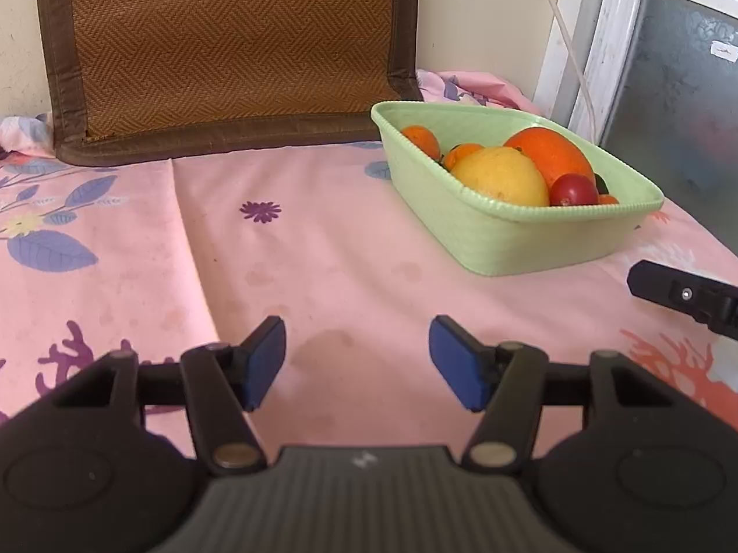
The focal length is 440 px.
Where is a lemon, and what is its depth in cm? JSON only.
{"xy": [504, 174], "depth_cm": 21.0}
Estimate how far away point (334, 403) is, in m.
0.15
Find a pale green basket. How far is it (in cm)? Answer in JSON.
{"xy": [494, 237], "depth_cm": 20.6}
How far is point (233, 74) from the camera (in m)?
0.39
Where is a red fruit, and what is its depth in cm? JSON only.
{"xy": [575, 188], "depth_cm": 21.1}
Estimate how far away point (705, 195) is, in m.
0.41
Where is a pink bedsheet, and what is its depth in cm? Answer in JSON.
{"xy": [50, 264], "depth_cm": 18.6}
